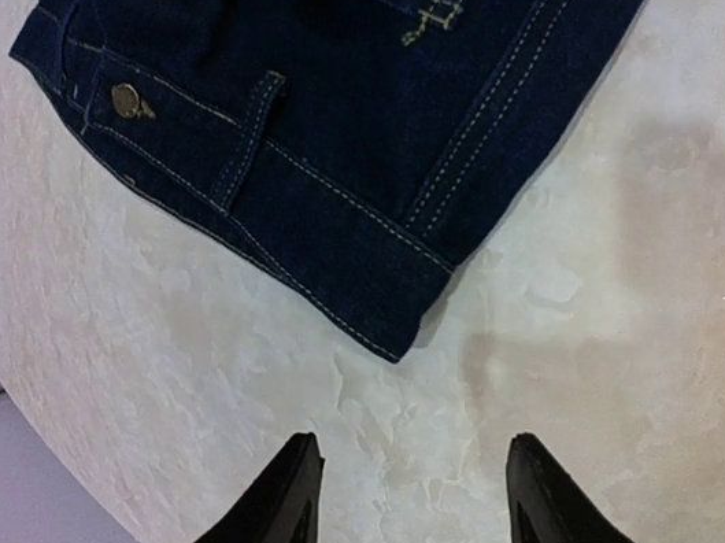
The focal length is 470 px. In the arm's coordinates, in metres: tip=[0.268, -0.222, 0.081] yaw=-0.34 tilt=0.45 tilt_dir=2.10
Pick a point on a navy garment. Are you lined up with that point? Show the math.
Navy garment: at (330, 78)
Spot straight below the gripper: (487, 330)
Offset right in the image ~ -0.061 m
Offset up in the image ~ 0.091 m
Image right, in the arm's axes = (cos(yaw), sin(yaw)) = (cos(-0.34), sin(-0.34)) = (0.943, -0.333)
Image up, in the arm's axes = (-sin(yaw), cos(yaw)) = (0.333, 0.943)
Move = offset right * image right + offset up * image up = -0.061 * (0.943, -0.333) + 0.091 * (0.333, 0.943) = (-0.027, 0.106) m
Goal = tip + move = (0.268, -0.222) + (-0.027, 0.106) = (0.241, -0.116) m
Length of the move = sqrt((-0.027)**2 + 0.106**2) = 0.109 m
Lined up (within 0.02 m)? 0.109 >= 0.02, so no
